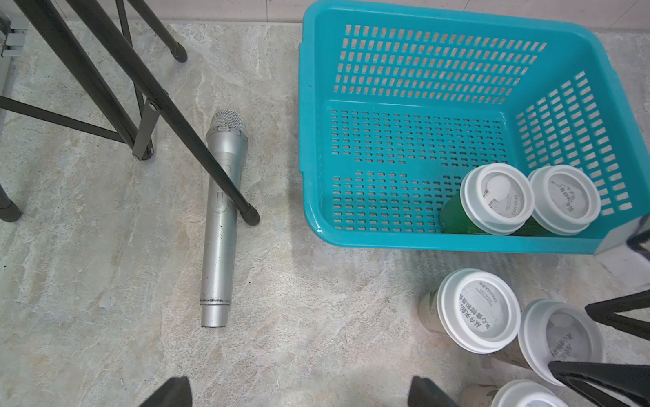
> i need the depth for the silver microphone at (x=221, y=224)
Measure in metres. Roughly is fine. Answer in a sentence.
The z-distance from the camera to the silver microphone at (x=221, y=224) is 0.28m.
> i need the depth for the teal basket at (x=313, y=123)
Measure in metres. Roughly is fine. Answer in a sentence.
The z-distance from the camera to the teal basket at (x=313, y=123) is 0.26m.
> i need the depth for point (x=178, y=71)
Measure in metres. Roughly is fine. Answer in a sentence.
The z-distance from the camera to point (x=178, y=71) is 0.38m.
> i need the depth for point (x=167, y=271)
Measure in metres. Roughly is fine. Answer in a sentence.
The z-distance from the camera to point (x=167, y=271) is 0.28m.
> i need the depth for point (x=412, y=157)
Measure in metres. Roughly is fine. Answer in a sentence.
The z-distance from the camera to point (x=412, y=157) is 0.39m.
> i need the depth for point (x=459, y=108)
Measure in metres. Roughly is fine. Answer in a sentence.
The z-distance from the camera to point (x=459, y=108) is 0.43m.
